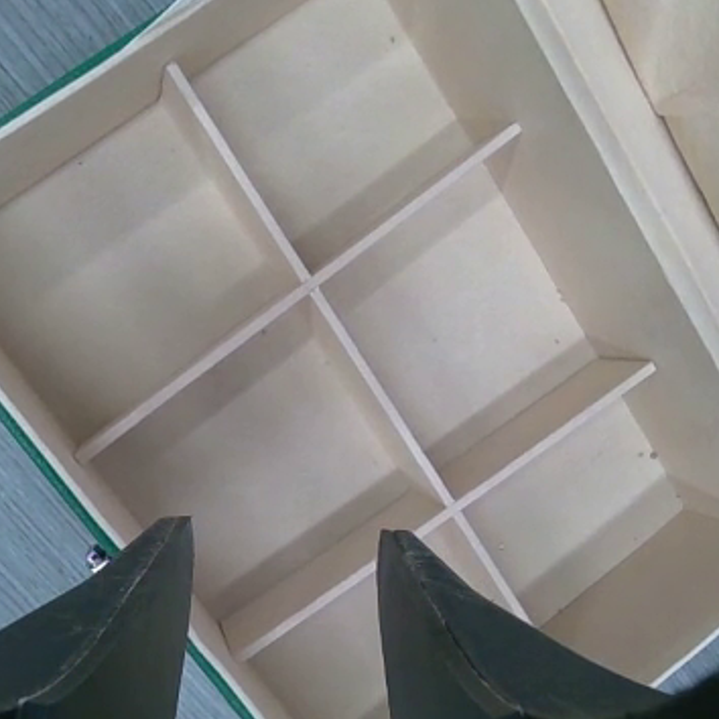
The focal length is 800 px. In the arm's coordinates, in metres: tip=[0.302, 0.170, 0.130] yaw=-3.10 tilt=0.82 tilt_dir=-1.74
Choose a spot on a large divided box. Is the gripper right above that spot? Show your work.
Large divided box: at (399, 135)
Where the gripper would land: (212, 478)
Offset right in the picture: about 0.059 m
Offset up in the picture: about 0.111 m
Picture right, in the arm's axes = (cos(yaw), sin(yaw)) = (cos(-3.10), sin(-3.10)) = (-0.999, -0.042)
Picture up, in the arm's axes = (-sin(yaw), cos(yaw)) = (0.042, -0.999)
Move = offset right * picture right + offset up * picture up = 0.059 * (-0.999, -0.042) + 0.111 * (0.042, -0.999) = (-0.054, -0.113) m
New position = tip + move = (0.302, 0.170) + (-0.054, -0.113) = (0.248, 0.057) m
Distance to move = sqrt((-0.054)^2 + (-0.113)^2) = 0.125 m
Lined up (within 0.02 m)? 0.125 >= 0.02, so no
